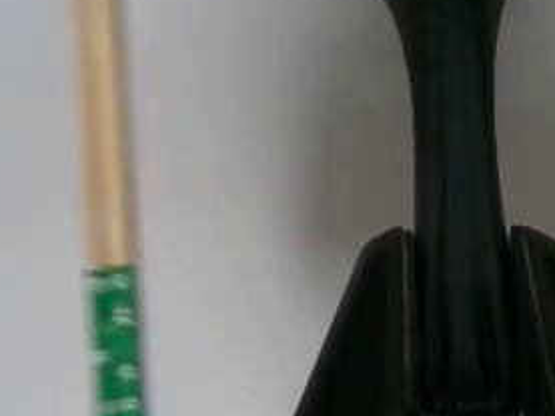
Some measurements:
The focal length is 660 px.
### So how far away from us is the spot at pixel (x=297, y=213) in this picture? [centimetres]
19.4

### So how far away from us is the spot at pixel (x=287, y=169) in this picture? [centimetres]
19.6

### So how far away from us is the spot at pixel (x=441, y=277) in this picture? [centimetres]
11.8

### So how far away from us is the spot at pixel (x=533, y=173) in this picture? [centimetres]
17.2

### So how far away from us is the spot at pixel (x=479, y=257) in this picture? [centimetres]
11.8

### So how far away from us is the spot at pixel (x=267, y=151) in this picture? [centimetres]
19.8

